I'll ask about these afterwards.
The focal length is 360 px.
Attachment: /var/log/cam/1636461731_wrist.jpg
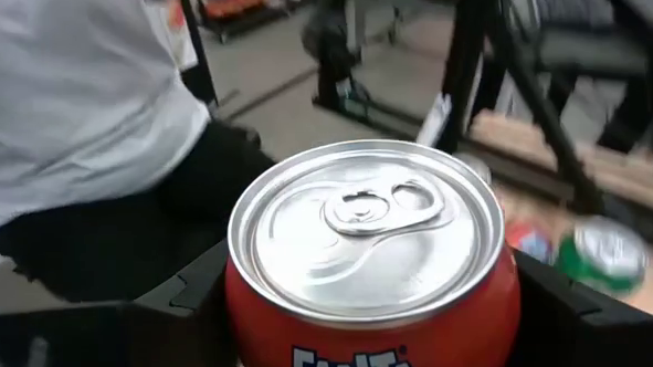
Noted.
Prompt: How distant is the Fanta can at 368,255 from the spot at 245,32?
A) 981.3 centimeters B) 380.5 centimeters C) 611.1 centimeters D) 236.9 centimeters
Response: B

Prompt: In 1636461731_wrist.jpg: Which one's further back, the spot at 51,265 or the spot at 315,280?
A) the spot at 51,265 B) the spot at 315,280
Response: A

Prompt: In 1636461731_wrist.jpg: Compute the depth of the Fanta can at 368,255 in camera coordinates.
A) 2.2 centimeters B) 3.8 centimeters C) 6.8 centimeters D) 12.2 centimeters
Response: C

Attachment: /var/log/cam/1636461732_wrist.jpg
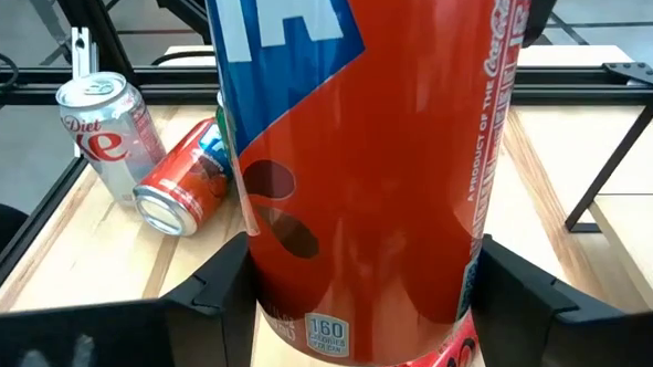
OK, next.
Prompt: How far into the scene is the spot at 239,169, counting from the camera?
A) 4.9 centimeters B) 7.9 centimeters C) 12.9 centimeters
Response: B

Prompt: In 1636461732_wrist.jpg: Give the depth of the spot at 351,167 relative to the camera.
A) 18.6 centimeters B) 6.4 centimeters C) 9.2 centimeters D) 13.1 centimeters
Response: B

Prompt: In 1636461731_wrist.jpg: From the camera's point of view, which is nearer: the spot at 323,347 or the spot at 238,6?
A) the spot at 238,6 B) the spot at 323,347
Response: B

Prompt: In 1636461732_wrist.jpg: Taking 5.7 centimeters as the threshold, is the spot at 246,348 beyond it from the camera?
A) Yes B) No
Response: A

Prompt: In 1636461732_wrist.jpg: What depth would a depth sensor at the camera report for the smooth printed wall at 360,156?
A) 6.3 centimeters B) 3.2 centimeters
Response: A

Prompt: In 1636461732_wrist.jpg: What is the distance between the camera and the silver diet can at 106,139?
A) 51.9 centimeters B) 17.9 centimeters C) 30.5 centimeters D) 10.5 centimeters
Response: C

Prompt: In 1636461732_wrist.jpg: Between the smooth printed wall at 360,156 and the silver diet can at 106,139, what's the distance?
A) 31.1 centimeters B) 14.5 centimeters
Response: A

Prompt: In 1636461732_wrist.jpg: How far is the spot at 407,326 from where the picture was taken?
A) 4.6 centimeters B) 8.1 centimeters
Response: B

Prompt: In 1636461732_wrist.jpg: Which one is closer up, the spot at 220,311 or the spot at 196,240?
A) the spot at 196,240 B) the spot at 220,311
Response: B

